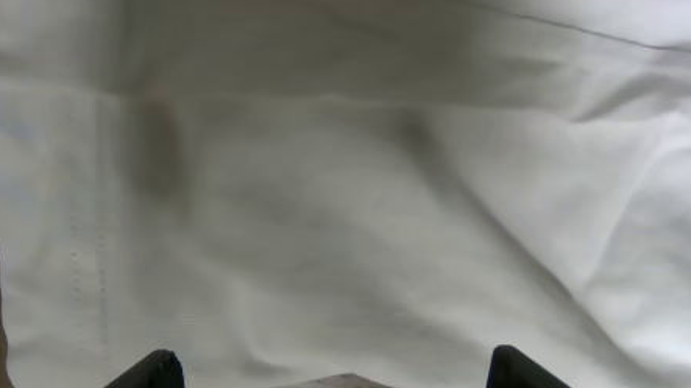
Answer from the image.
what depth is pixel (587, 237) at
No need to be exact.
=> 15 centimetres
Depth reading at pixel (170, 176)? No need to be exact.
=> 13 centimetres
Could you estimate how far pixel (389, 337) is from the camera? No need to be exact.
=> 15 centimetres
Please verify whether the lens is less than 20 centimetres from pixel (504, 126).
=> Yes
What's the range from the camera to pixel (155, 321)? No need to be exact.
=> 14 centimetres
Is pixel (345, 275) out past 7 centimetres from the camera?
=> Yes
